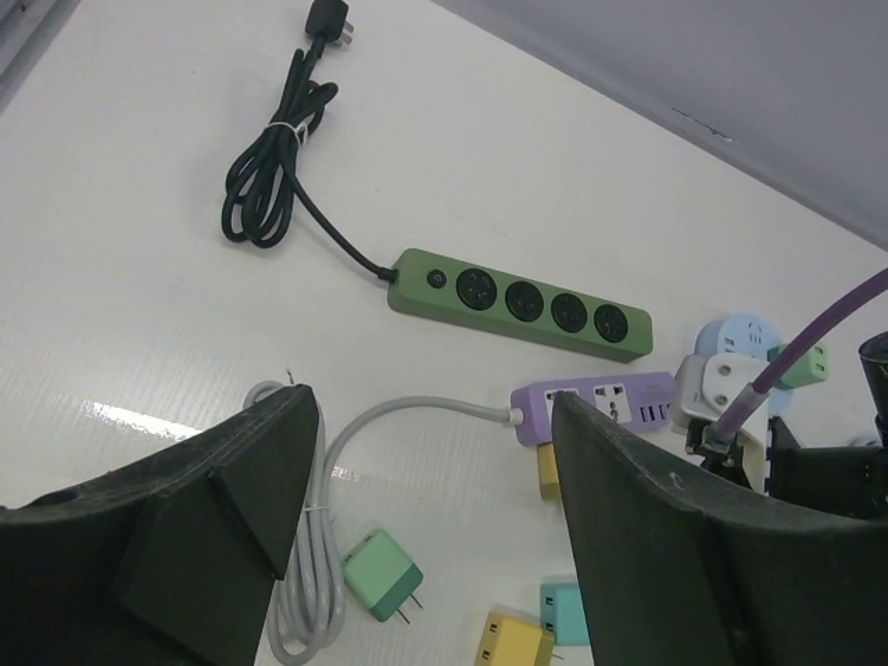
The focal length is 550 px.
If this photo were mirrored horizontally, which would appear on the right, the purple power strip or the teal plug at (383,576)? The teal plug.
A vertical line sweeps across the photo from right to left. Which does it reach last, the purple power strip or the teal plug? The teal plug.
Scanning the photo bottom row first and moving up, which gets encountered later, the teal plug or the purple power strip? The purple power strip.
